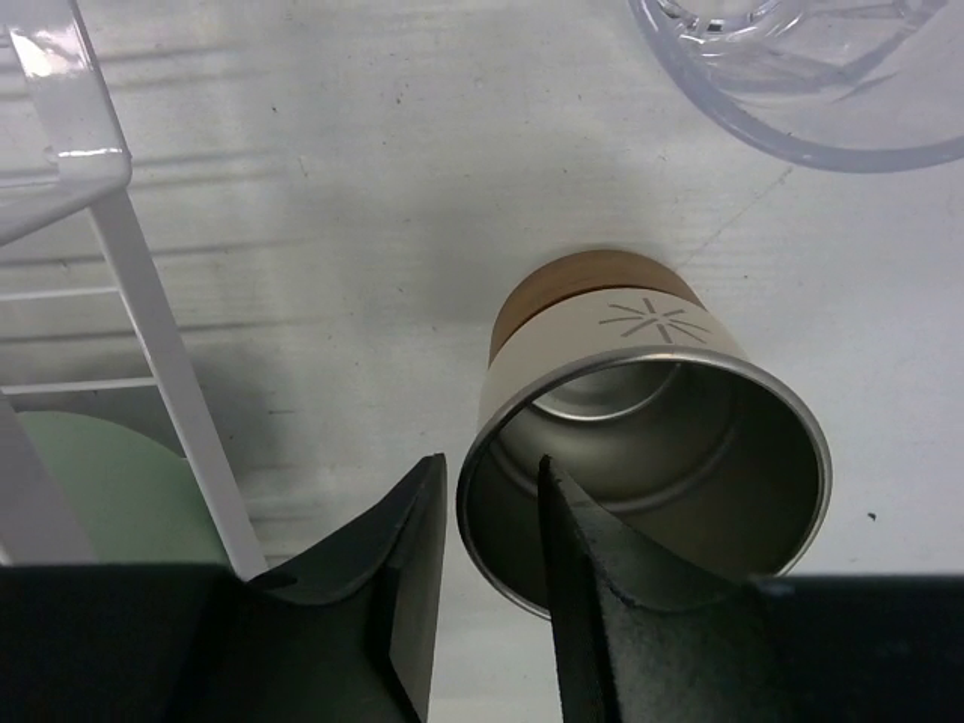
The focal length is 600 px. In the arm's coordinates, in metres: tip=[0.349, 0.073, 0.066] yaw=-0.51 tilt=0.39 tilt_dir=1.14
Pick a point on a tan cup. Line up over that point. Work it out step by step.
Tan cup: pixel (618, 380)
Where the gripper would land: (488, 442)
Gap right in the picture ≈ 0.039 m
Gap up in the picture ≈ -0.007 m, after correcting for the viewing angle (in raw pixels, the point is above the landing spot)
Picture right, in the arm's axes = (cos(yaw), sin(yaw)) = (cos(-0.51), sin(-0.51)) = (0.873, -0.488)
Picture up, in the arm's axes = (-sin(yaw), cos(yaw)) = (0.488, 0.873)
Move = gap right × picture right + gap up × picture up = 0.039 × (0.873, -0.488) + (-0.007) × (0.488, 0.873) = (0.031, -0.025) m
New position = tip + move = (0.349, 0.073) + (0.031, -0.025) = (0.380, 0.048) m
Length of the move = √(0.031² + (-0.025)²) = 0.040 m
Lined up already (within 0.02 m)? 0.040 ≥ 0.02, so no
